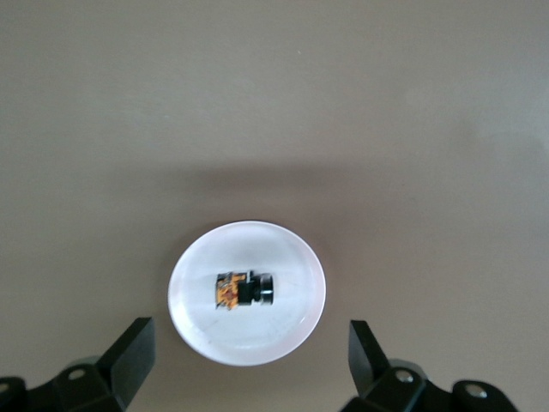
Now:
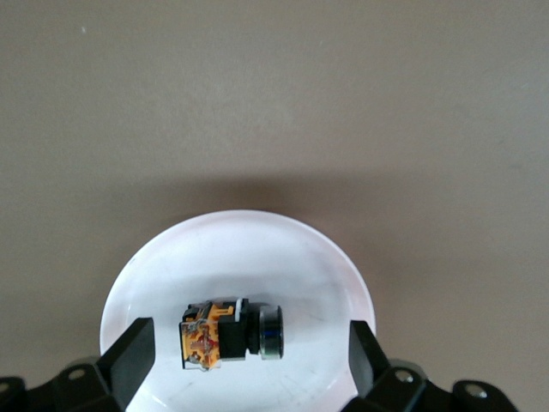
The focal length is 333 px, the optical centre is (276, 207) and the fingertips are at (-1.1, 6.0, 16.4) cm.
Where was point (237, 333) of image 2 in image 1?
[248, 290]
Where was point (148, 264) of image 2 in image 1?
[196, 250]
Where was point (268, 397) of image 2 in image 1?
[262, 331]
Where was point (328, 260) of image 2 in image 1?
[301, 251]
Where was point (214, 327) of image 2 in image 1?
[234, 286]
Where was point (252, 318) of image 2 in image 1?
[256, 282]
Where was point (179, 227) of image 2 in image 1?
[215, 230]
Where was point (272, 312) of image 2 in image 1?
[267, 279]
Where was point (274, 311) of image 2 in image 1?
[268, 278]
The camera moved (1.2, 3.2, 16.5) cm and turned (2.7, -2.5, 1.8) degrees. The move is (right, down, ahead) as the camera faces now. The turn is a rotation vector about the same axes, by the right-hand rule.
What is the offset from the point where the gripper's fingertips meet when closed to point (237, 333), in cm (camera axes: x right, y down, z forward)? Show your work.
Same point in image 1: (248, 290)
Lens distortion: small
With the camera's turn undone = (248, 290) rotated by (-2.7, 2.5, -1.8) degrees = (265, 307)
Parallax in x = 265 − 237 = 28 px
Pixels from centre = 265 − 276 = -11 px
Depth = (focal length × move right − pixels from centre × move ahead) / parallax = (333 × 1.2 − (-11) × 16.5) / 28 = (399.6 − (-181.5)) / 28 = 581.1 / 28 = 20.8 cm
Right of the camera = (x − centre x) × depth / focal length = (237 − 276) × 20.8 / 333 = -2.4 cm
Down from the camera = (y − centre y) × depth / focal length = (333 − 207) × 20.8 / 333 = 7.9 cm
From the fingertips = (right, down, depth) − fingertips = (-2.4, 7.9, 20.8) − (-1.1, 6.0, 16.4) = (-1.3, 1.9, 4.4) cm
Is that point where the fingertips would close? no
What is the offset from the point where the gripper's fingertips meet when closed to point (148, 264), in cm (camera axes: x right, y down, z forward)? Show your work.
Same point in image 1: (196, 250)
Lens distortion: small
With the camera's turn undone = (196, 250) rotated by (-2.7, 2.5, -1.8) degrees = (212, 268)
Parallax in x = 212 − 148 = 64 px
Pixels from centre = 212 − 276 = -64 px
Depth = (focal length × move right − pixels from centre × move ahead) / parallax = (333 × 1.2 − (-64) × 16.5) / 64 = (399.6 − (-1056)) / 64 = 1455.6 / 64 = 22.7 cm
Right of the camera = (x − centre x) × depth / focal length = (148 − 276) × 22.7 / 333 = -8.7 cm
Down from the camera = (y − centre y) × depth / focal length = (264 − 207) × 22.7 / 333 = 3.9 cm
From the fingertips = (right, down, depth) − fingertips = (-8.7, 3.9, 22.7) − (-1.1, 6.0, 16.4) = (-7.6, -2.1, 6.3) cm
Is that point where the fingertips would close? no
